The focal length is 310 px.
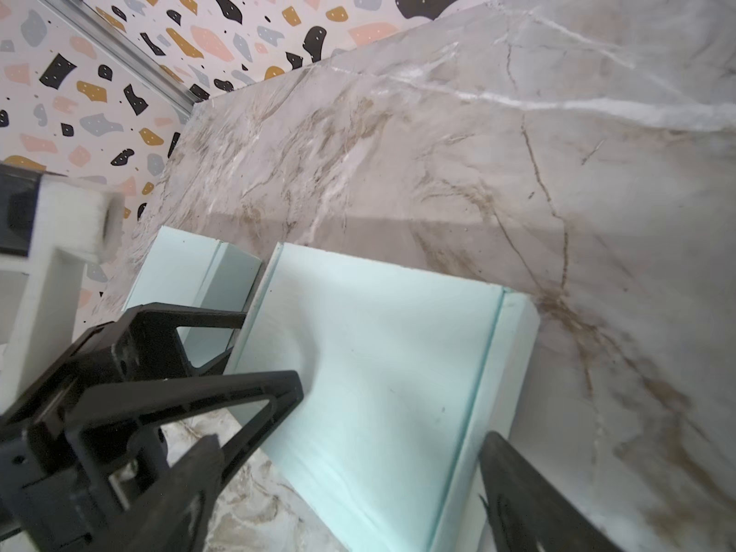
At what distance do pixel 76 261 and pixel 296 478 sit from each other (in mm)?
131

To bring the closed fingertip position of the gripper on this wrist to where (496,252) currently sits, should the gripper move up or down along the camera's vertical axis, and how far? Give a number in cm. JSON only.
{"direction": "up", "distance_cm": 6.1}

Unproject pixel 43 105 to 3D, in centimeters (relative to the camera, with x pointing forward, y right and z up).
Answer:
(46.2, -52.1, 25.7)

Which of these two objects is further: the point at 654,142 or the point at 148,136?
the point at 148,136

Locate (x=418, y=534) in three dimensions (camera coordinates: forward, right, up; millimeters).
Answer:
(107, 17, -82)

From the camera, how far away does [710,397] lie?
0.369 ft

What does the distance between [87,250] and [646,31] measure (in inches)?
10.97

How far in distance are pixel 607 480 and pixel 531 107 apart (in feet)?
0.57

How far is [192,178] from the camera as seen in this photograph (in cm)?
45.0

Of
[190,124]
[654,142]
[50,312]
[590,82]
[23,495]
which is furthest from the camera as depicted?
[190,124]

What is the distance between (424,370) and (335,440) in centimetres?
5.0

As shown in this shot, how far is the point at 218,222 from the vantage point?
354 millimetres

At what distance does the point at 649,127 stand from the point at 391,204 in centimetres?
13.3

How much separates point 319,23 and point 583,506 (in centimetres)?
42.6

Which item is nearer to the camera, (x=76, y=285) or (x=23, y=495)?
(x=23, y=495)

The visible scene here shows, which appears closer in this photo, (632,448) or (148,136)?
(632,448)

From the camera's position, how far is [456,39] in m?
0.24

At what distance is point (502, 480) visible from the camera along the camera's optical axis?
3.30 inches

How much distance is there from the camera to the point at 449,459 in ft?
0.36

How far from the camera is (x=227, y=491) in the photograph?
21.3 centimetres

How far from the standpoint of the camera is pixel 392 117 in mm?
248

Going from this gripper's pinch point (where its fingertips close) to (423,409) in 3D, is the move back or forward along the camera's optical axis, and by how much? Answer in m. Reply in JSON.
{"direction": "forward", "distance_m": 0.028}

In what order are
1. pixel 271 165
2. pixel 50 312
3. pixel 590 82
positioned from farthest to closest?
pixel 271 165
pixel 590 82
pixel 50 312

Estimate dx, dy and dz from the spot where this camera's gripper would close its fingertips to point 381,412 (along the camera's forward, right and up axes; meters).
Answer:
(0.036, 0.012, -0.004)

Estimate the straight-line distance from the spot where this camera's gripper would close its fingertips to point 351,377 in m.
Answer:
0.05

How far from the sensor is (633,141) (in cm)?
15.1

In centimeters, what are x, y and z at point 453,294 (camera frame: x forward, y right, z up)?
(13.1, 3.5, -0.7)
